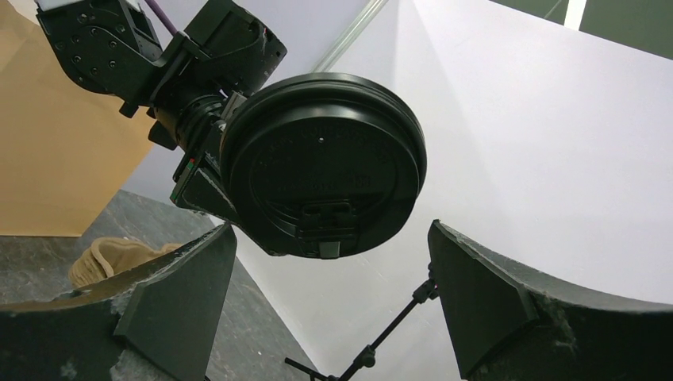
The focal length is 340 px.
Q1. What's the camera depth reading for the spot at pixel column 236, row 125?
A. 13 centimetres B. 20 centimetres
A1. A.

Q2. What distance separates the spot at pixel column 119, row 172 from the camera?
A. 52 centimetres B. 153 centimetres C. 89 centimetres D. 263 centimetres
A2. A.

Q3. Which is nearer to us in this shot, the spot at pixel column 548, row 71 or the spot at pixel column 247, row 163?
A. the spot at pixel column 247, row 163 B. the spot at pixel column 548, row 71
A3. A.

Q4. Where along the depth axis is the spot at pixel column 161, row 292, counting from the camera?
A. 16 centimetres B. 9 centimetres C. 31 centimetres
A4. B.

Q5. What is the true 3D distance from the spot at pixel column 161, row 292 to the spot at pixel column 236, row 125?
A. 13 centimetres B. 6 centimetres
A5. B.

